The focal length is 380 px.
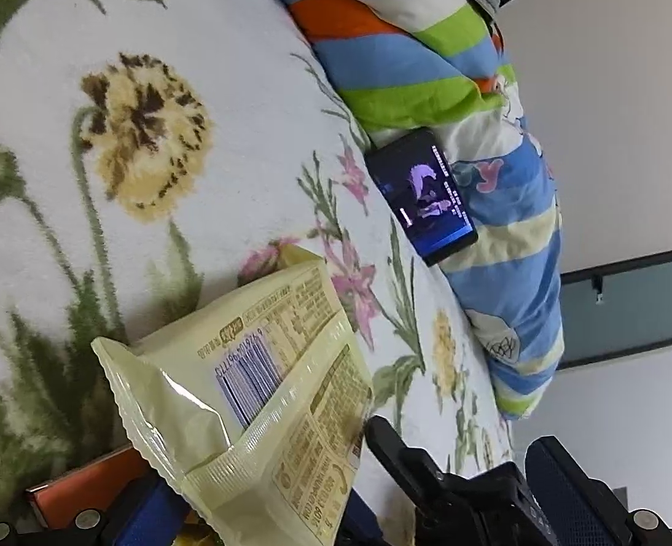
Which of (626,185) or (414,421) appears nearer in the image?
(414,421)

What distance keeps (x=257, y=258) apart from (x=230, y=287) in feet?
0.08

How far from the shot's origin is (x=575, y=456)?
5.243ft

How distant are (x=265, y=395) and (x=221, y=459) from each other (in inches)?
1.18

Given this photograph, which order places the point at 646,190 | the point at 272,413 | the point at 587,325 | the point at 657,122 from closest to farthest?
1. the point at 272,413
2. the point at 657,122
3. the point at 646,190
4. the point at 587,325

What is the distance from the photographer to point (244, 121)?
0.20 metres

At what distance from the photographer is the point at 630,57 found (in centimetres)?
66.7

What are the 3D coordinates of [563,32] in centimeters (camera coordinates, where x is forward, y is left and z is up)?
(69.2, -54.7, 64.7)

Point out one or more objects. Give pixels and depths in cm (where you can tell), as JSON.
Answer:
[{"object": "white floral fleece blanket", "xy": [35, 253]}, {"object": "pale yellow plastic snack packet", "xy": [262, 401], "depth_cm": 10.9}, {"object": "lit screen", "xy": [422, 198], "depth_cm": 38.1}]

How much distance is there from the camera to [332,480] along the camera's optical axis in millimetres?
126

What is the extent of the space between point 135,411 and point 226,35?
0.23 meters

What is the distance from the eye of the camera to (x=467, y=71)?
0.34 m

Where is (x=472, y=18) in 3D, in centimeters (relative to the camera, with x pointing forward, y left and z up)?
(29.5, -12.5, 25.9)

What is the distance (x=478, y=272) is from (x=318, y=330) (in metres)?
0.34

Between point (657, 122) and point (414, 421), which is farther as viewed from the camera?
point (657, 122)

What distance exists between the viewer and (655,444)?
53.31 inches

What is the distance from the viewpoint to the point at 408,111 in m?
0.33

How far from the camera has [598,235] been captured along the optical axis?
3.822 feet
